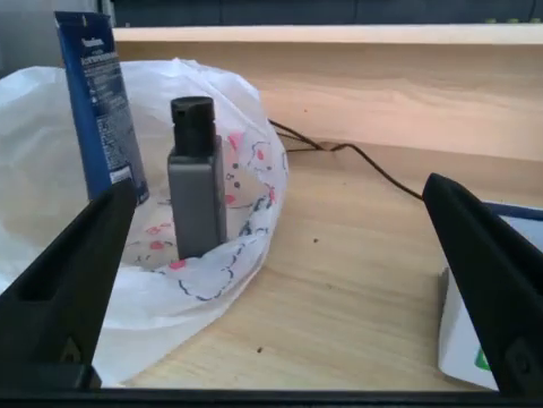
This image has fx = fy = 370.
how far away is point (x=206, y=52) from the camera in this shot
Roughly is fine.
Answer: 62 cm.
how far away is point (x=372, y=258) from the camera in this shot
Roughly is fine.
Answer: 33 cm.
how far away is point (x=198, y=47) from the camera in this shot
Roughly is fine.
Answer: 62 cm.
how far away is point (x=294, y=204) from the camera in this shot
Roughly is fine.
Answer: 42 cm.
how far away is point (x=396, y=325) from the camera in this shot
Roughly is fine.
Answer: 27 cm.
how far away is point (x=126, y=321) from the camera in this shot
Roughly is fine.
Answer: 24 cm.
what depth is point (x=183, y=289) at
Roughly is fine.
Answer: 26 cm.
